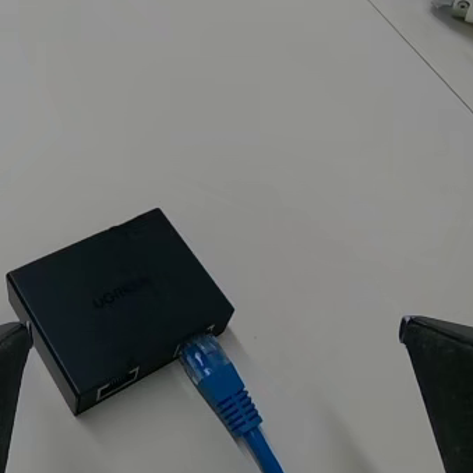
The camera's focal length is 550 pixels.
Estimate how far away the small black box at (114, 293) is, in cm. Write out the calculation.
Real span ≈ 4.5 cm
Opposite edges: (84, 240), (157, 367)
Span in the image = √((157 − 84)² + (367 − 240)²) = 146 px
Depth = focal length × real span ÷ span in the image = 550 × 4.5 ÷ 146 = 17.0 cm
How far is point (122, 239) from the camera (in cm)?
17.4
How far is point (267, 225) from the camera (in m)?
0.21
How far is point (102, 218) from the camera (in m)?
0.20
